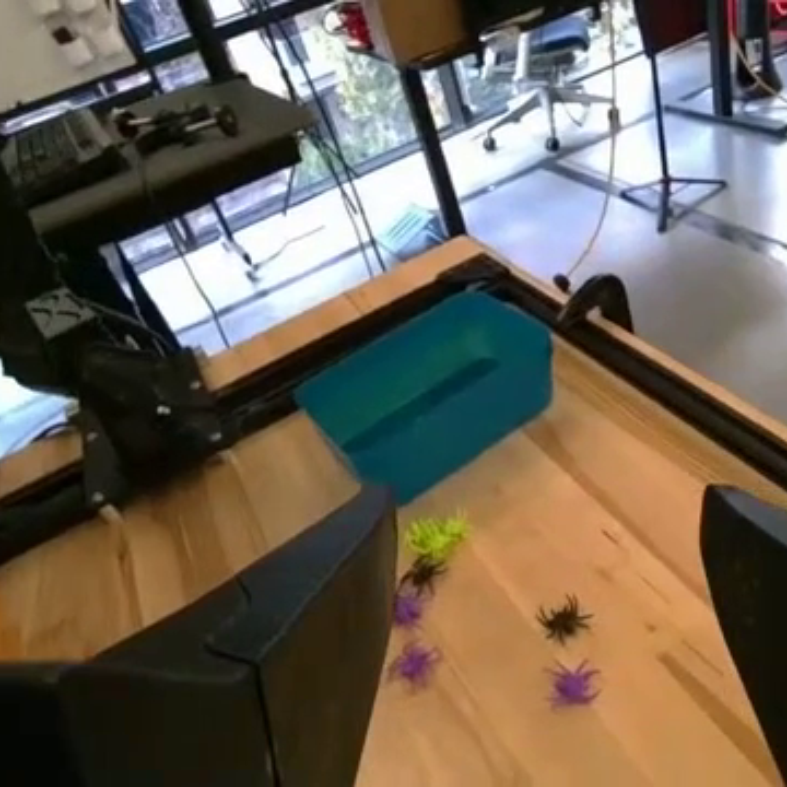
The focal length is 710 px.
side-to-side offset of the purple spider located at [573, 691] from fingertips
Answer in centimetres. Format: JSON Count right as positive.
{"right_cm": 3.3}
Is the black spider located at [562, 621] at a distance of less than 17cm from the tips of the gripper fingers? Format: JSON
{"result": false}
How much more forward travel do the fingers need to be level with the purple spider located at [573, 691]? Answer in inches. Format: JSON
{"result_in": 8.3}
